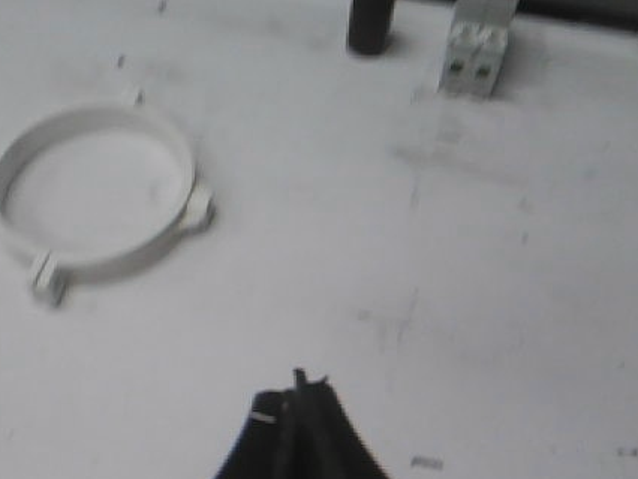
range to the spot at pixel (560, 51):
545mm.
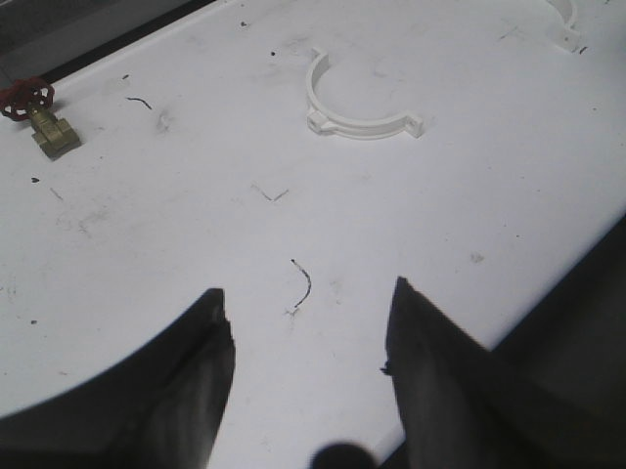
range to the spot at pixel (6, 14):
447mm.
